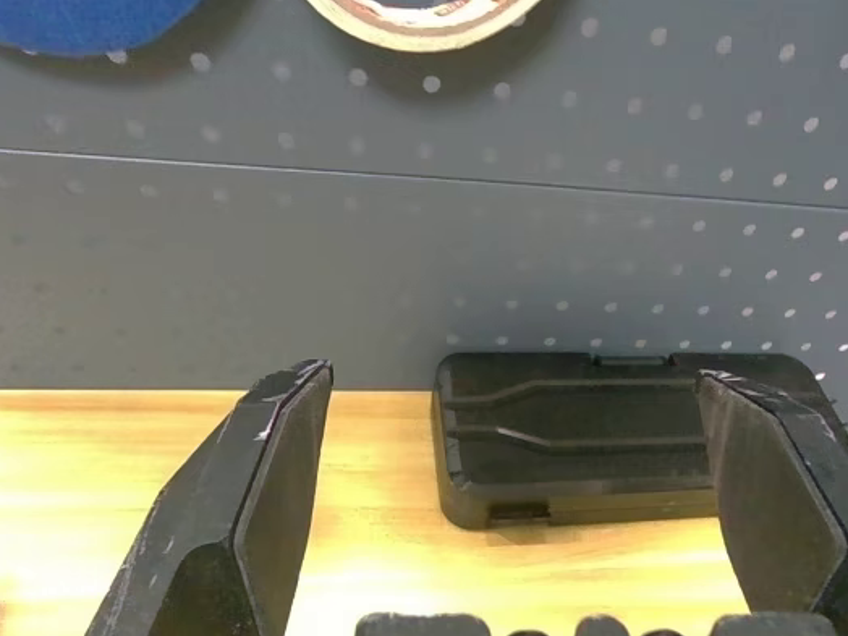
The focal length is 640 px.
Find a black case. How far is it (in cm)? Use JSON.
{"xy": [563, 437], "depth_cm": 28.1}
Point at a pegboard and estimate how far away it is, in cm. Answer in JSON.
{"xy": [708, 157], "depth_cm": 25.3}
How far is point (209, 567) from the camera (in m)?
0.078
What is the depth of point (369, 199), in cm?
24.9
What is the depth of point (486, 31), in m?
0.190
